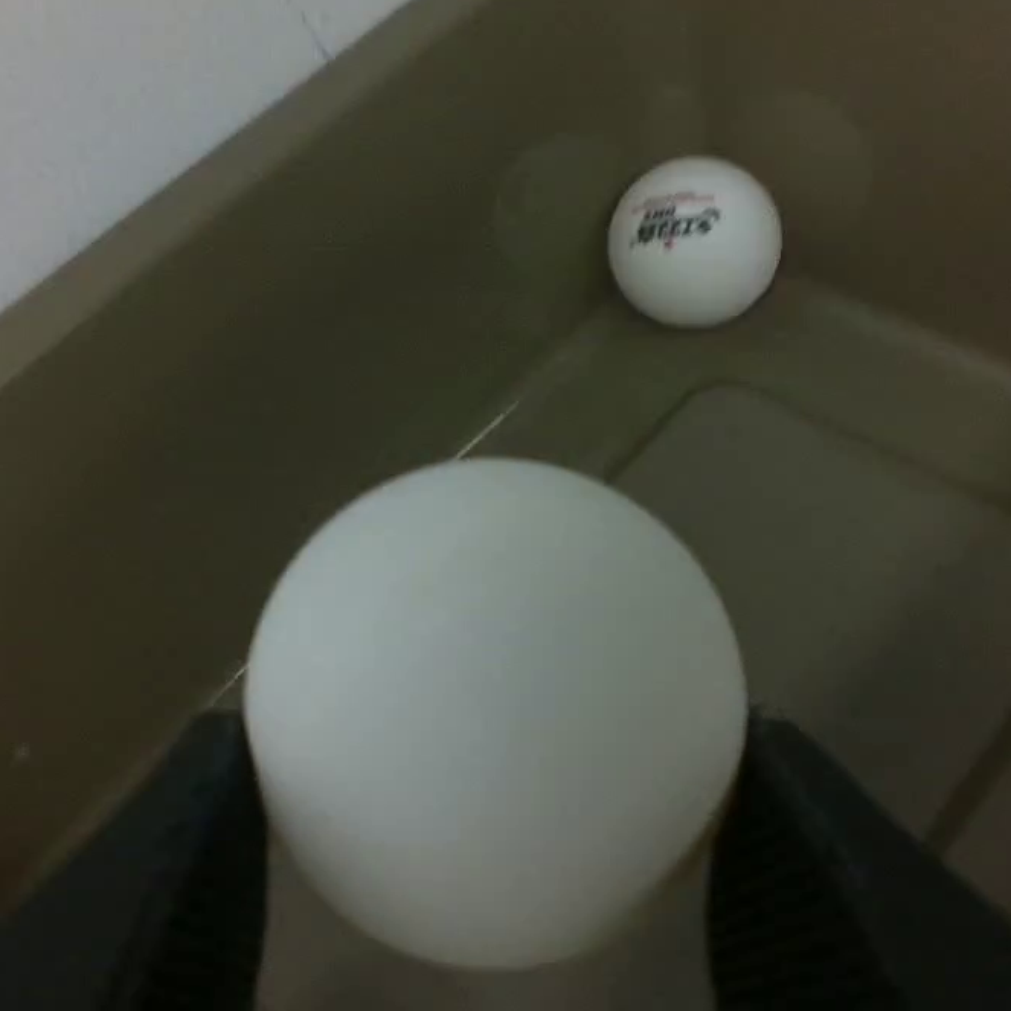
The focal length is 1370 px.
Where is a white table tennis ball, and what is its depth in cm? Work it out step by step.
Pixel: (494, 670)
Edge pixels: (319, 894), (659, 523)
Size in pixels = √((659 - 319)² + (894 - 523)²) = 503 px
Real size ≈ 3.9 cm
Depth = focal length · real size / size in pixels = 1370 · 3.9 / 503 = 10.6 cm
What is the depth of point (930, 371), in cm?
32.1
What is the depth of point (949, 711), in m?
0.266
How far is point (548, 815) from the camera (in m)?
0.099
